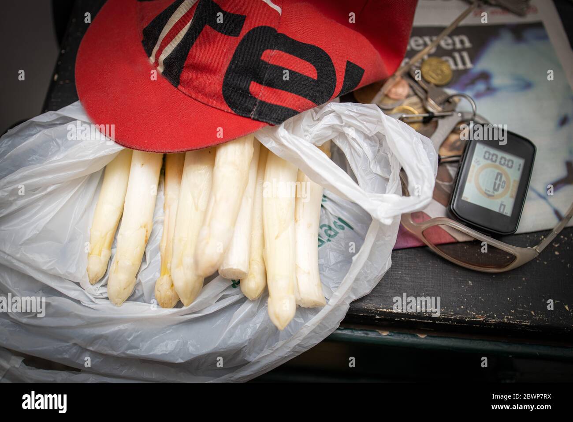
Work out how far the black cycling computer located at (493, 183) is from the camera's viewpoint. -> The depth is 383 millimeters.
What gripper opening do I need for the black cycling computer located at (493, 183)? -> 50 millimeters wide.
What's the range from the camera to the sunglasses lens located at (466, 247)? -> About 382 millimeters.
